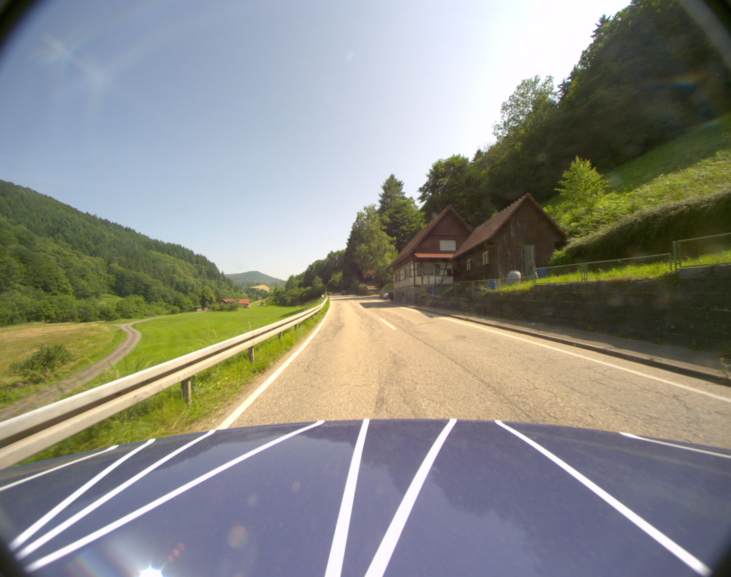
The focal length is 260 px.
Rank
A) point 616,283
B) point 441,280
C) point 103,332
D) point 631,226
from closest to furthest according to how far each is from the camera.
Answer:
point 616,283 → point 631,226 → point 441,280 → point 103,332

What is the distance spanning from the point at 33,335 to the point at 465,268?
10261cm

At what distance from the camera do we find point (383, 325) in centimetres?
1199

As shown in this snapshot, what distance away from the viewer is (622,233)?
1028cm

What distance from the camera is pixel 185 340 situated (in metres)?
56.2

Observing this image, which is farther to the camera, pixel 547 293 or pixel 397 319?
pixel 397 319

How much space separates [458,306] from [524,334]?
6898 mm

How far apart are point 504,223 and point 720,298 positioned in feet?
31.8

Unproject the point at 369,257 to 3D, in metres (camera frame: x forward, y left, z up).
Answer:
(63.59, -0.54, 8.30)

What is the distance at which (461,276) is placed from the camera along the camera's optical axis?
77.9 ft

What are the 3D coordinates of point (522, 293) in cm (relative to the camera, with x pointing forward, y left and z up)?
(1042, -631, -8)

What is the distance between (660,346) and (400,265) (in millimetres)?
22285

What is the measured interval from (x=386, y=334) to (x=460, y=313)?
6.96m

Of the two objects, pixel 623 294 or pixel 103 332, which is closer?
pixel 623 294

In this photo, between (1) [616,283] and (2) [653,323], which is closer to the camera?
(2) [653,323]

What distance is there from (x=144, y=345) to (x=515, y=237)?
68000mm

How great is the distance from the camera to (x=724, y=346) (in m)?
4.83

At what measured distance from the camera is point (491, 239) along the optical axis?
44.3ft

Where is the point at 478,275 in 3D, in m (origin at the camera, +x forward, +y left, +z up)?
(16.72, -7.27, 1.04)

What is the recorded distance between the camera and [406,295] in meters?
25.4

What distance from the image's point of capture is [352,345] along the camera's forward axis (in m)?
7.98

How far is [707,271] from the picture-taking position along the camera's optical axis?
17.4ft

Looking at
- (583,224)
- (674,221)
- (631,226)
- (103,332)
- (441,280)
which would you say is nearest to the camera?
(674,221)
